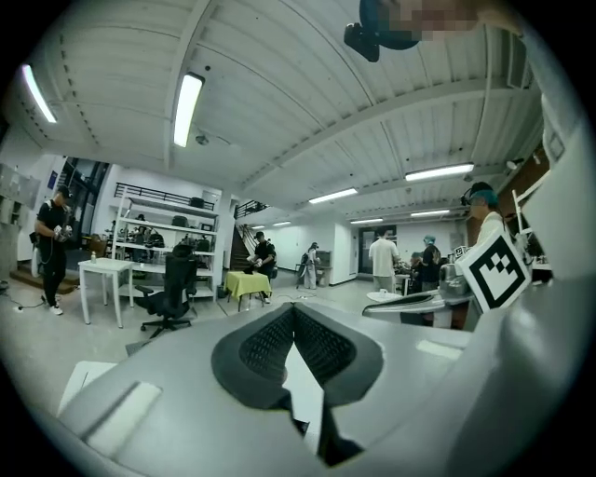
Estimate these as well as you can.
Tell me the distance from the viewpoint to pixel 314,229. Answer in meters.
~5.63 m
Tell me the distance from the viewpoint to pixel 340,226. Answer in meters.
~5.35 m
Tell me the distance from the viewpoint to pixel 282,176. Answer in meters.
~3.16 m
